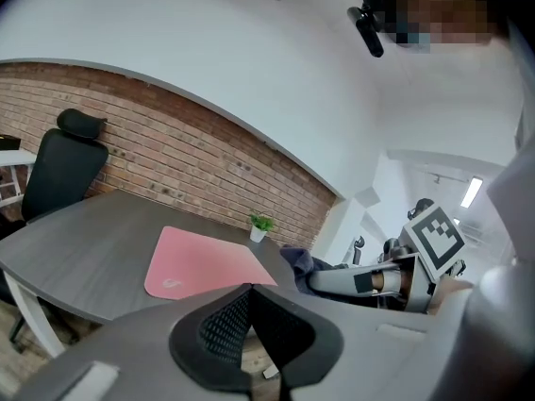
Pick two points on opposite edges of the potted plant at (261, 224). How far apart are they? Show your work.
Actual span ≈ 16.7 cm
Edge pixels: (261, 215), (261, 240)
Span in pixels = 240 - 215 = 25 px
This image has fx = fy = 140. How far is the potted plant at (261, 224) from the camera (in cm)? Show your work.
Depth = focal length · actual span / span in pixels = 140 · 16.7 / 25 = 93.5 cm
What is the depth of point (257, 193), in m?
1.075
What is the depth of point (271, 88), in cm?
73.2
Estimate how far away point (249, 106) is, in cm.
73.0
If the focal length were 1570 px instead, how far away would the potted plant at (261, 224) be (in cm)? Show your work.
Depth = focal length · actual span / span in pixels = 1570 · 16.7 / 25 = 1048.8 cm
